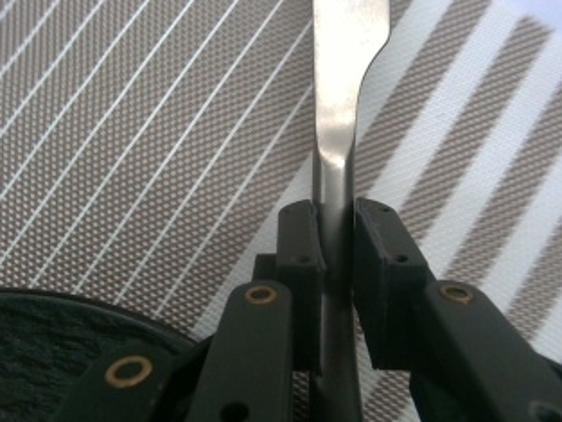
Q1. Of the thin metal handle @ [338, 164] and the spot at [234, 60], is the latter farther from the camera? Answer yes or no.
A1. Yes

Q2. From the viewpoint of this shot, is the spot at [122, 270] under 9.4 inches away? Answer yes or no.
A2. Yes

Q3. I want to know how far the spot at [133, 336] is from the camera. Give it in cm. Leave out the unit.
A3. 9.9

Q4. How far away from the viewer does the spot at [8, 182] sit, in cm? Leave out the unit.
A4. 12.9

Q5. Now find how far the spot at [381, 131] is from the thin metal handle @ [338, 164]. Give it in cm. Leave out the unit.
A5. 3.7

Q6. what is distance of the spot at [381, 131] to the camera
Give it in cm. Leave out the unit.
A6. 12.6

